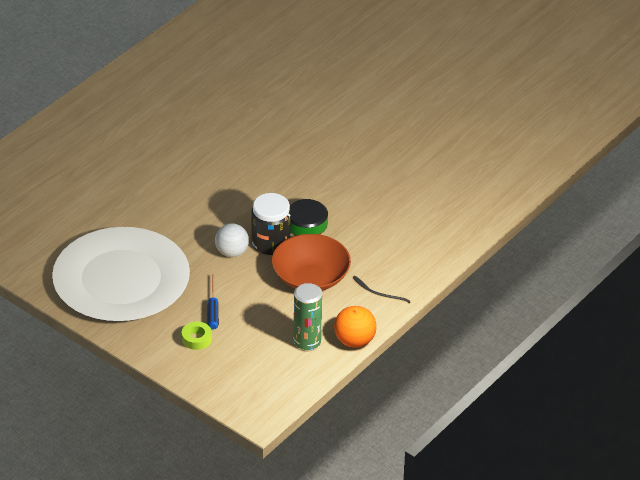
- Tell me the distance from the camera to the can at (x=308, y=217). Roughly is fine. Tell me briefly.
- Roughly 5.0 m from the viewpoint.
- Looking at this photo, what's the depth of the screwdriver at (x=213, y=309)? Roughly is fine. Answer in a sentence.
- The screwdriver at (x=213, y=309) sits about 4.8 m away.
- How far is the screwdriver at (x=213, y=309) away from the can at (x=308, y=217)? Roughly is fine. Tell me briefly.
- ~0.3 m
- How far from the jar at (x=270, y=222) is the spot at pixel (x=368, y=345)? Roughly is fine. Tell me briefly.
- approx 0.3 m
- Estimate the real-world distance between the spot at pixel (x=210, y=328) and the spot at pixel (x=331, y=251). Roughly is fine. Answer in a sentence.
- It comes to 0.3 m.
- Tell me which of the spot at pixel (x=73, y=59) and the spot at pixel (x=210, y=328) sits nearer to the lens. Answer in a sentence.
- I'd say the spot at pixel (x=210, y=328).
